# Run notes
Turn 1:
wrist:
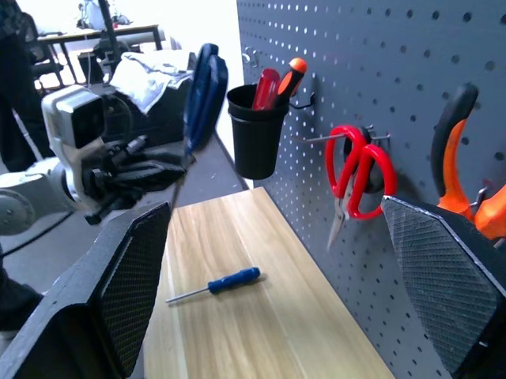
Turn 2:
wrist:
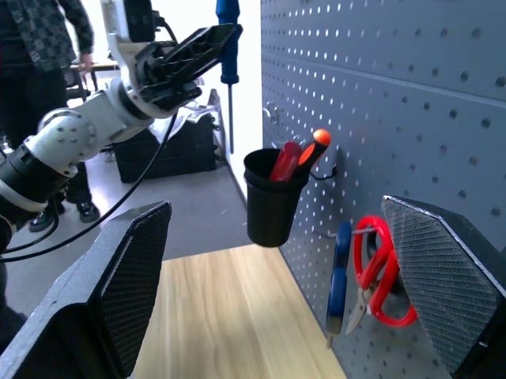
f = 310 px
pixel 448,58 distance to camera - 7.6 inches
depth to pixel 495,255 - 2.6 inches
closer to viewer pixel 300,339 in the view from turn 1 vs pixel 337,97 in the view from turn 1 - pixel 337,97 in the view from turn 1
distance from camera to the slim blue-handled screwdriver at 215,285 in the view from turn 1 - 19.3 inches
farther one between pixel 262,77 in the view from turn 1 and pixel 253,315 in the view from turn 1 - pixel 253,315 in the view from turn 1
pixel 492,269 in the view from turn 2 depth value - 2.4 inches
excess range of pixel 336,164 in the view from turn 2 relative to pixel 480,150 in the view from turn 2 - 6.9 inches
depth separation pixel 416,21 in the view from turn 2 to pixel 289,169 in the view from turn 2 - 5.8 inches
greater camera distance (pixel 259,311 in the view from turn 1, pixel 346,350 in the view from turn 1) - pixel 259,311 in the view from turn 1
